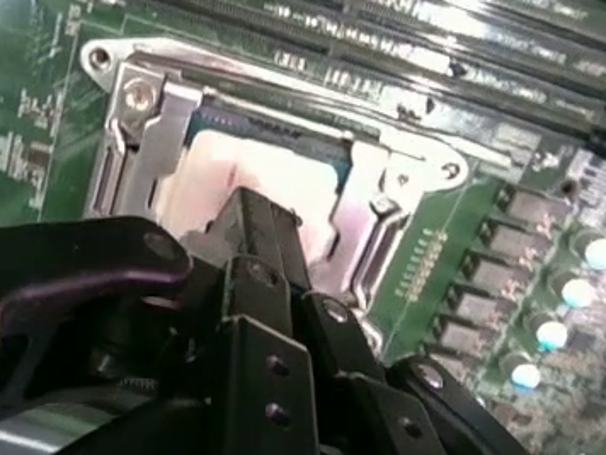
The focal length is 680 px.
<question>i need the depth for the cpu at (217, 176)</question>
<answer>I'd say 17.5 centimeters.</answer>
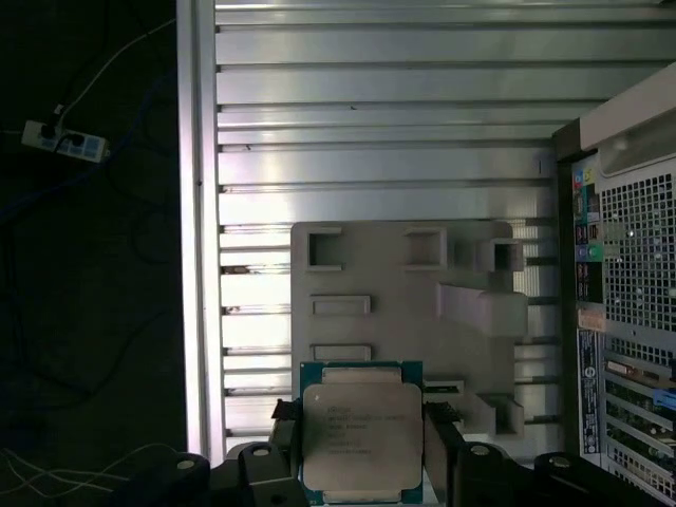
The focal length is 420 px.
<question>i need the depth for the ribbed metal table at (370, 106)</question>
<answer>I'd say 41.4 centimeters.</answer>
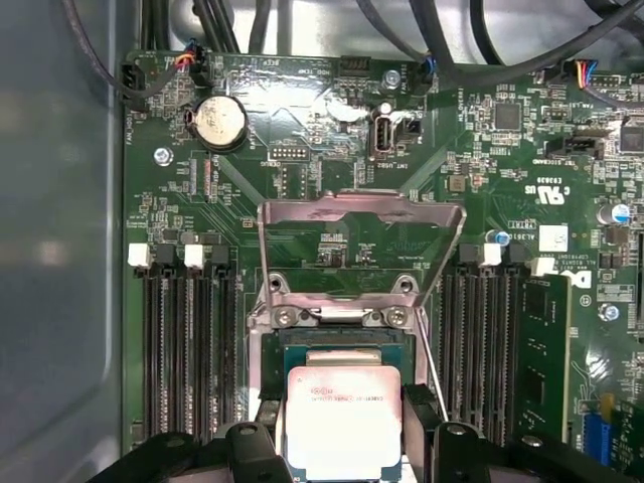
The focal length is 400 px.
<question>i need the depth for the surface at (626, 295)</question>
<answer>I'd say 17.9 centimeters.</answer>
